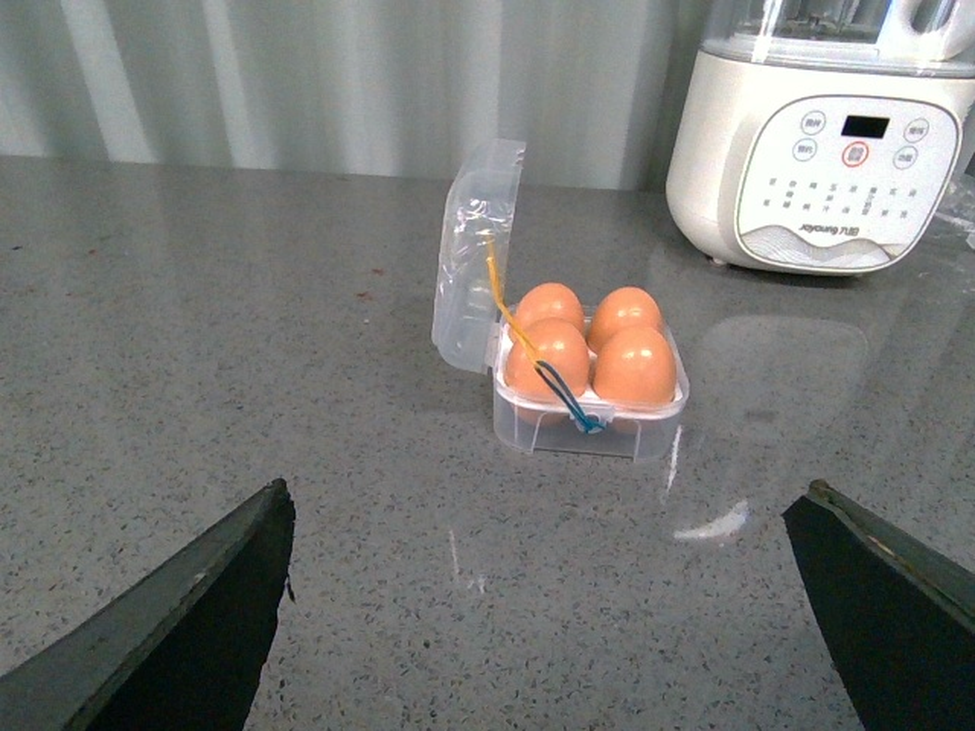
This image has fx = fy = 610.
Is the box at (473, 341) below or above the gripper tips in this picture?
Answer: above
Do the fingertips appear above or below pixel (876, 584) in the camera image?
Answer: above
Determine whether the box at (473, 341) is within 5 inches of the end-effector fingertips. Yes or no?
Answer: no
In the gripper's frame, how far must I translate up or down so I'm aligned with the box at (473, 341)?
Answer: 2.4 inches down
